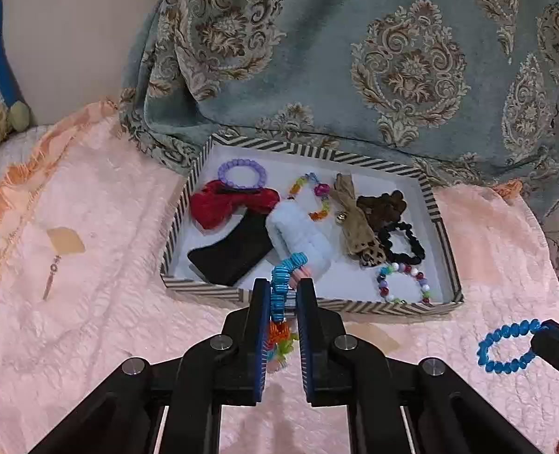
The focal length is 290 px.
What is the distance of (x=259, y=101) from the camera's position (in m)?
0.411

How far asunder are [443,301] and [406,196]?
0.584 feet

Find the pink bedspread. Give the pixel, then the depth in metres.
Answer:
(51,274), 0.259 metres

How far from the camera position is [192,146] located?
15.78 inches

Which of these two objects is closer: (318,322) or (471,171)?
(318,322)

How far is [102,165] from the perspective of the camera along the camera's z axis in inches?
14.54

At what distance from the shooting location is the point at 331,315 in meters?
0.100

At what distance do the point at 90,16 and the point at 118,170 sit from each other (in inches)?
13.01

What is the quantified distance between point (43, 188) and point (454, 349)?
0.595m

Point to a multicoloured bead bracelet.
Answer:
(282, 288)

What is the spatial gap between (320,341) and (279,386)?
183 mm

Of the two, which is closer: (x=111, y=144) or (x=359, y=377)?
(x=359, y=377)

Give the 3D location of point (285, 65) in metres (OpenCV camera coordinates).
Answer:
(0.008, -0.238, 0.374)

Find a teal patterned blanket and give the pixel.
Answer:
[377, 41]

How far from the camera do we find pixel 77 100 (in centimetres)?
46.3

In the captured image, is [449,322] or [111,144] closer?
[449,322]

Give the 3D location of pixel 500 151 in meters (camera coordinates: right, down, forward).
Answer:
(0.442, -0.145, 0.430)

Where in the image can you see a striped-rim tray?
[322, 307]

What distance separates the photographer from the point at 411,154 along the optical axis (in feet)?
1.464

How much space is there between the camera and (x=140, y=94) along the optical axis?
0.381 metres

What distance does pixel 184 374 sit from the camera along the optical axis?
0.218 ft
